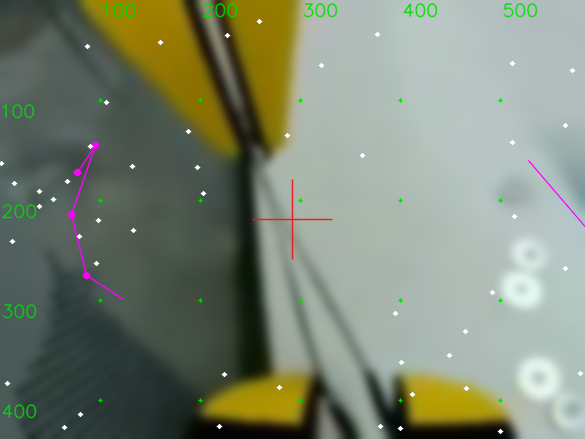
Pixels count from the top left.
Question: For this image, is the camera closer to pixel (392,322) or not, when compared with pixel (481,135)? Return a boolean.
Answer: true

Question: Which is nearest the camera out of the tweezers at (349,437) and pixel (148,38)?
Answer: pixel (148,38)

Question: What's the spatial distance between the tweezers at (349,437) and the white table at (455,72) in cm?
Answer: 22.9cm

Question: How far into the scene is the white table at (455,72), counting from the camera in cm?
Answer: 27.2cm

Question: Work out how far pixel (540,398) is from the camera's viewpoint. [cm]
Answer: 14.1cm

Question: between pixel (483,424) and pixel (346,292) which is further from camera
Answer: pixel (346,292)

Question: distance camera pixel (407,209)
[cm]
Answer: 20.6cm

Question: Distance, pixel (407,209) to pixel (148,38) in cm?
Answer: 15.4cm

